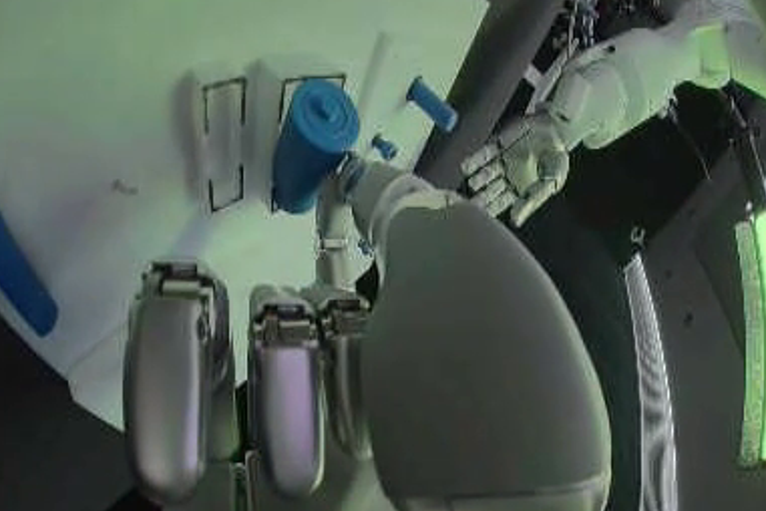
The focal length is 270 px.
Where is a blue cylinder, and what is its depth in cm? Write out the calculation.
Location: (421, 97)
Edge pixels: (410, 84), (454, 126)
Size in the image = sqrt((454 - 410)^2 + (126 - 84)^2) = 61 px
Real size ≈ 4.9 cm
Depth = focal length * real size / size in the image = 270 * 4.9 / 61 = 21.7 cm
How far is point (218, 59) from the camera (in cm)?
8.8
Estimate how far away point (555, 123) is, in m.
0.300
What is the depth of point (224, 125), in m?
0.110
